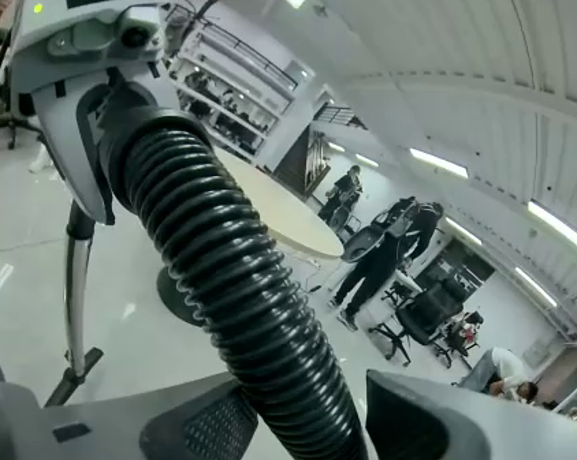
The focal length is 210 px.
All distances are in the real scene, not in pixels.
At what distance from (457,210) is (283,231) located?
6166 mm

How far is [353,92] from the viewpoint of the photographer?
3.85m

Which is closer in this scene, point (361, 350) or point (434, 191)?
point (361, 350)

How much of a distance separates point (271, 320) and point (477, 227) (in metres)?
6.29

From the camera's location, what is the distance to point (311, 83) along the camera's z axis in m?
3.79

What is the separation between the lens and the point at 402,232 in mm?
1622

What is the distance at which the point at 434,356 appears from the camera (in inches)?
109.78

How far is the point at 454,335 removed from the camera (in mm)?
2949

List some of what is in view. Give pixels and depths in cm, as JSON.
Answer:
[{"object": "hose", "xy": [235, 276], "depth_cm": 7.7}]

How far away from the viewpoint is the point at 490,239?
148.31 inches

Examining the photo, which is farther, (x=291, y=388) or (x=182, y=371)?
(x=182, y=371)

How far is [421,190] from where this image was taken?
508.1 cm

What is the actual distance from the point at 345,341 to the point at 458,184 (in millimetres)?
4158

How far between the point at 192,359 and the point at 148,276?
1.805ft

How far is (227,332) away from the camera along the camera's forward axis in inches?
2.90

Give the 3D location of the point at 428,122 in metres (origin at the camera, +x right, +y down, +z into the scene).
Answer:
(2.201, -1.878, 2.870)

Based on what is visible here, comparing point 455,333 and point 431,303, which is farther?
point 455,333

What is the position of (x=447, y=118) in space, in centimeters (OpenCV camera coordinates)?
(220.1, -174.0, 240.6)
